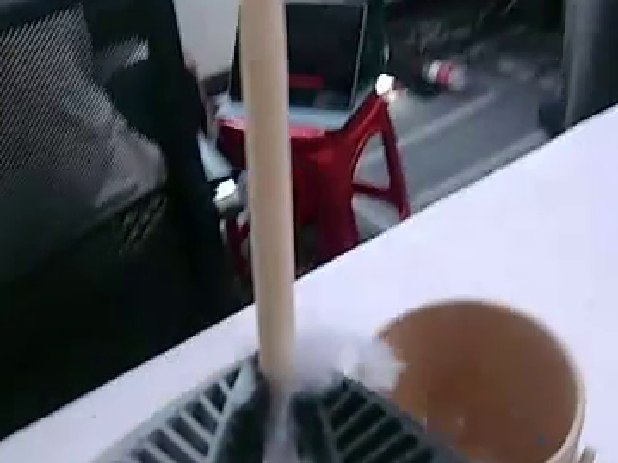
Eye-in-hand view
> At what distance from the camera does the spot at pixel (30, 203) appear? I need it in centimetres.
About 70.8 cm.
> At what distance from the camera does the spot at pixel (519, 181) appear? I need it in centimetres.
About 61.8 cm.
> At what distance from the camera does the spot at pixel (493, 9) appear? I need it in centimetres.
About 242.6 cm.
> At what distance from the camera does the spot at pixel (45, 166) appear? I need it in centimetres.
About 69.5 cm.
